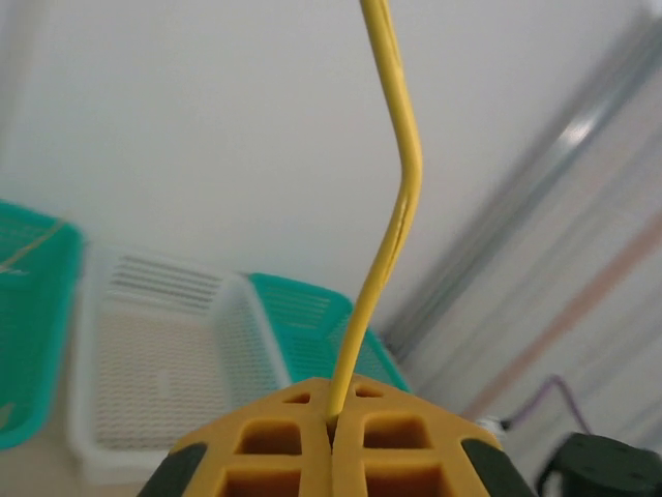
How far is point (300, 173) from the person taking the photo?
0.755 meters

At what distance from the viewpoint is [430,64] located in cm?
72.8

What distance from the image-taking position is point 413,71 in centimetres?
72.2

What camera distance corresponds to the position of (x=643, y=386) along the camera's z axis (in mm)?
682

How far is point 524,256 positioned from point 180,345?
740mm

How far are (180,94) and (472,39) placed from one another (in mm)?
524

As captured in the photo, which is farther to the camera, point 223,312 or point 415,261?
point 415,261

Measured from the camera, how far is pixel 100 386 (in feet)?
1.672

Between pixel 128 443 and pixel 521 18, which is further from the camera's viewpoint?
pixel 521 18

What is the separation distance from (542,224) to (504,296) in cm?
18.2

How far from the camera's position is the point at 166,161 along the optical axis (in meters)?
0.656

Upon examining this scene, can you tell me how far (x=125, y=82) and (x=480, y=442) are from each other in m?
0.658

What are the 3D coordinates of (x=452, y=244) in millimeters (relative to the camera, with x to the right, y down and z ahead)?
(325, -3, 1042)

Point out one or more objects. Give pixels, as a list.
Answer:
- yellow cable (410, 191)

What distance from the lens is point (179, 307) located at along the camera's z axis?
2.252 ft

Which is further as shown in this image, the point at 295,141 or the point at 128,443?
the point at 295,141

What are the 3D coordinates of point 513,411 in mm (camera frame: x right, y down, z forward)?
(388, 343, 830)

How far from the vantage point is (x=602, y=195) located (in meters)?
0.814
